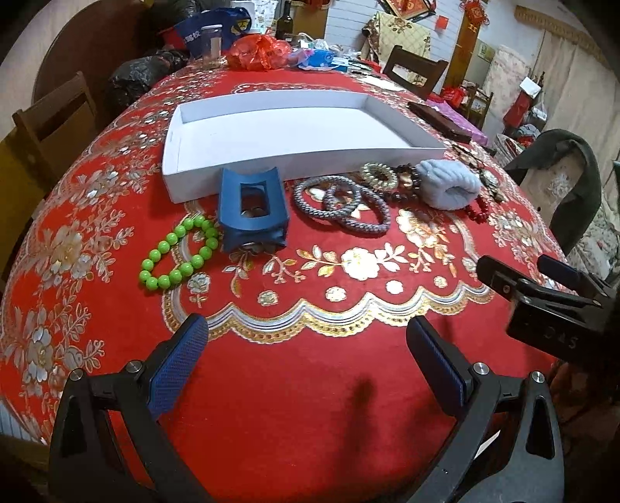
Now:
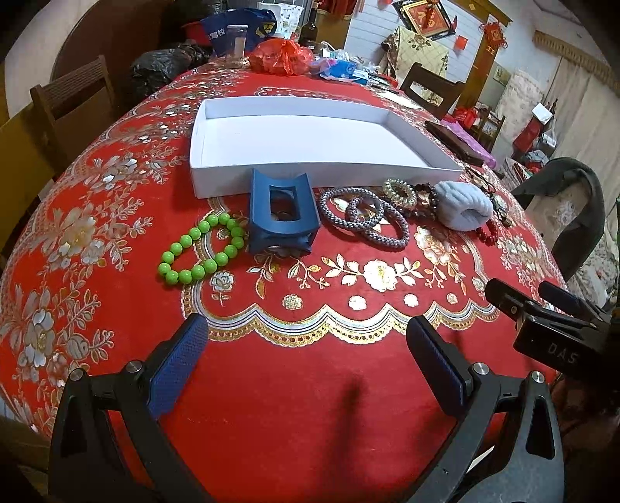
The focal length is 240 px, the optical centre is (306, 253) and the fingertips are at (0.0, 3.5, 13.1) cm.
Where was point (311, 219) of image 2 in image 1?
[281, 213]
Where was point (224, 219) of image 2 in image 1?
[199, 222]
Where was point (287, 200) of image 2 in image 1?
[260, 195]
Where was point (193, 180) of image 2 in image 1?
[167, 186]
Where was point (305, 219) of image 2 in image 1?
[274, 214]
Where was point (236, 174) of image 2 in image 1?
[209, 175]
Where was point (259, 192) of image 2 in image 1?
[227, 192]
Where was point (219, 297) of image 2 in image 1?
[197, 299]
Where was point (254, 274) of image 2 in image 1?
[230, 273]
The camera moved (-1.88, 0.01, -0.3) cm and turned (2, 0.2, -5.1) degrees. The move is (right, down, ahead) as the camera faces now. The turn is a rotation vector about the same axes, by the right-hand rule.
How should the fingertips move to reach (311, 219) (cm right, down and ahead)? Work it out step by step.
Same point in image 1: (281, 213)
Lens distortion: small
Corrected for the turn = (281, 213) rotated by (-2, -0.2, 5.1) degrees = (284, 219)
Parallax in x = 284 - 311 = -27 px
Pixels from centre = 284 - 306 = -22 px
Depth = (focal length × move right - pixels from centre × move ahead) / parallax = (240 × (-1.88) - (-22) × (-0.3)) / (-27) = (-451.2 - 6.6) / (-27) = -457.8 / (-27) = 17.0 cm
Right of the camera = (x - centre x) × depth / focal length = (311 - 306) × 17.0 / 240 = 0.4 cm
Down from the camera = (y - centre y) × depth / focal length = (219 - 253) × 17.0 / 240 = -2.4 cm
From the fingertips = (right, down, depth) - fingertips = (0.4, -2.4, 17.0) - (0.0, 3.5, 13.1) = (0.4, -5.9, 3.9) cm
Would closing now pinch that exact spot? no
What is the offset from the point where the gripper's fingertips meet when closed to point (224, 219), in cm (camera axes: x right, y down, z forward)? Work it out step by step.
Same point in image 1: (199, 222)
Lens distortion: too large to triangulate
Depth by eye ≈ 17.7 cm
Right of the camera ≈ -6.3 cm
Down from the camera ≈ -2.6 cm
From the fingertips = (right, down, depth) - fingertips = (-6.3, -2.6, 17.7) - (0.0, 3.5, 13.1) = (-6.3, -6.1, 4.6) cm
Would closing now pinch that exact spot? no
